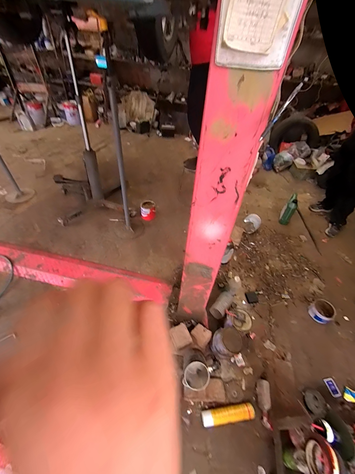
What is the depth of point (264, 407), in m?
1.169
